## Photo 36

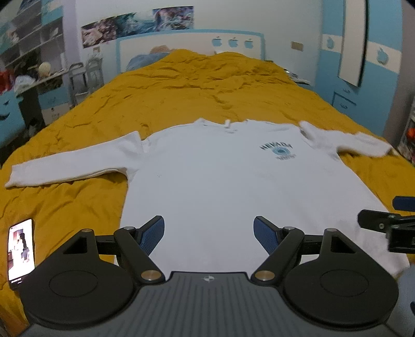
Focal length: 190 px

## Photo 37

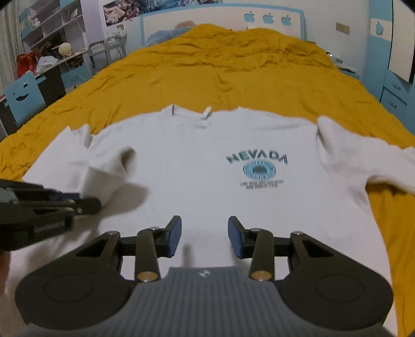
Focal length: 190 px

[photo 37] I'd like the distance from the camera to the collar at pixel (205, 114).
42.6 centimeters

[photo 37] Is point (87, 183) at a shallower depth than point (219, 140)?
yep

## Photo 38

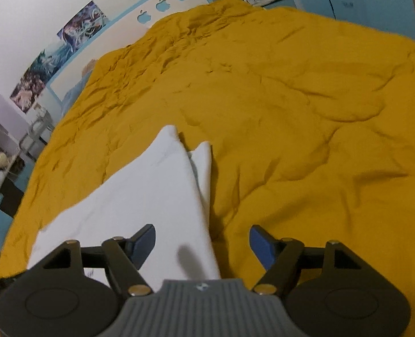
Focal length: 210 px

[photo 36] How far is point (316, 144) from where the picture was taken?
50.1 centimeters

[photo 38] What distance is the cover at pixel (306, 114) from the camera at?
21.7 centimeters

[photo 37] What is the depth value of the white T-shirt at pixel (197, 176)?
27.6 centimeters

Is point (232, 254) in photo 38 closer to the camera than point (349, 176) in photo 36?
yep

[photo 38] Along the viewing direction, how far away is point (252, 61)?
37.9 centimeters

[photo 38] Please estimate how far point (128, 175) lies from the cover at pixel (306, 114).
27.4 centimeters

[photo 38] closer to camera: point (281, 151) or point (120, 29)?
point (281, 151)

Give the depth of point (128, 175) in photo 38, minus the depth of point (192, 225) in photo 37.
11.9 centimeters

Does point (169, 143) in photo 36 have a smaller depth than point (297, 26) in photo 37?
yep

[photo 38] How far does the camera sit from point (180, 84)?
49.8 centimeters

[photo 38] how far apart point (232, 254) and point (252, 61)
36.0 centimeters

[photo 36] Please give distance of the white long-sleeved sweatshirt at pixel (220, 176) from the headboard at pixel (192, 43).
190.1 centimeters

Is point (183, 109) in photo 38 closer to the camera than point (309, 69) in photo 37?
yep

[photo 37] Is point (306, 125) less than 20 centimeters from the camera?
nope

